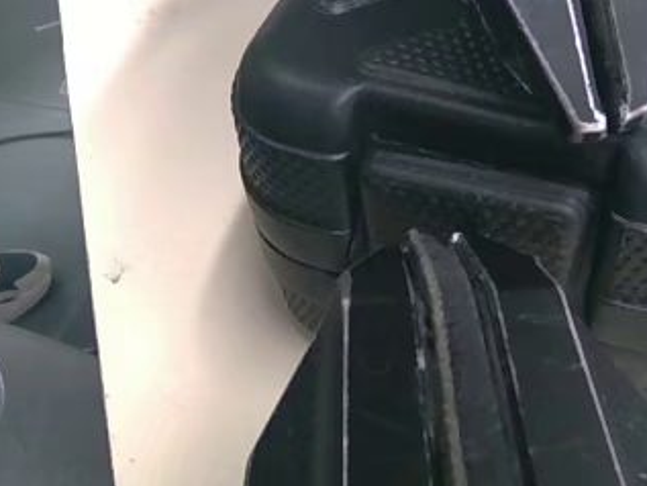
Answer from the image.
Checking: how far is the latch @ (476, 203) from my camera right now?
95 mm
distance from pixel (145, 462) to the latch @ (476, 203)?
78 mm
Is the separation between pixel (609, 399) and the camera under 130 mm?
Yes
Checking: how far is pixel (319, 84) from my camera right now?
99 mm
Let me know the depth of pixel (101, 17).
234 mm
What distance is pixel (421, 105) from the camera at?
94 mm
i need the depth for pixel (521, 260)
82 mm
